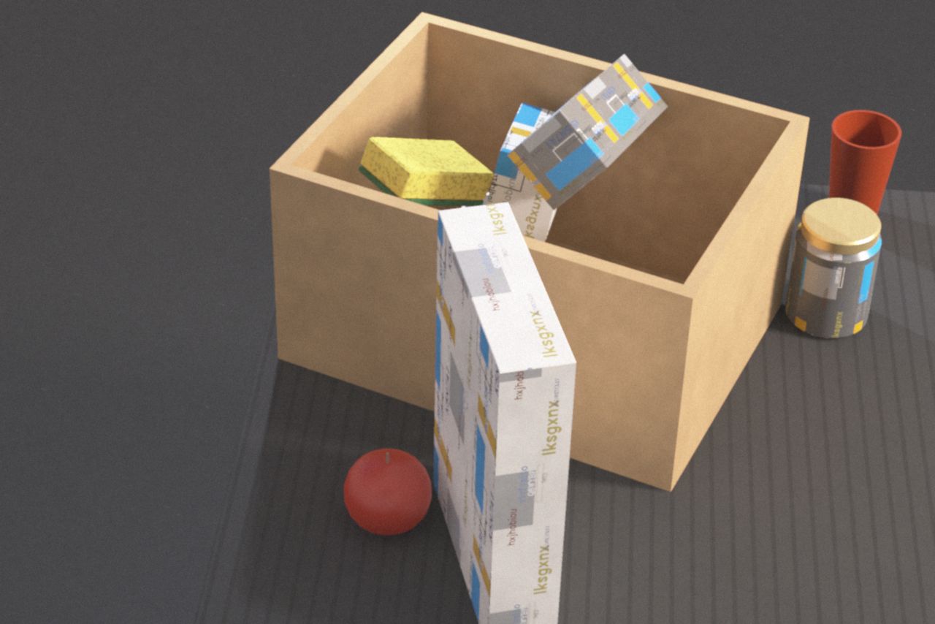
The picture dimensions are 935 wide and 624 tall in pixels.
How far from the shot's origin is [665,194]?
2.046 m

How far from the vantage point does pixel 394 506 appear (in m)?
1.772

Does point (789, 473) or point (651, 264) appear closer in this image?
point (789, 473)

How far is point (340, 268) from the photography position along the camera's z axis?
188.8 centimetres

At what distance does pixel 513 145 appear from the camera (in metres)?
1.933

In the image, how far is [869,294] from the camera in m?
2.016

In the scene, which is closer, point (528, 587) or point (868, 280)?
point (528, 587)

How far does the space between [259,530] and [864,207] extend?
2.155 feet

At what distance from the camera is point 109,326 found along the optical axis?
118.44 inches

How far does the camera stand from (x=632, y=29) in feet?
12.042

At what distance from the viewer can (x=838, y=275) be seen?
198.0cm

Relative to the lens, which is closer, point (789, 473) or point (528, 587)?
point (528, 587)

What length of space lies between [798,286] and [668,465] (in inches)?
10.65

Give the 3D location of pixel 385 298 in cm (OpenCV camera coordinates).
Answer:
(-7.4, -1.2, 188.5)

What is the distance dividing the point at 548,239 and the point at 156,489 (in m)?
0.838

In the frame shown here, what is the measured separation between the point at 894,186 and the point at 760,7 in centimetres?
56.2

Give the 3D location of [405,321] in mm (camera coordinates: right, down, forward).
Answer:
(-56, 8, 1890)
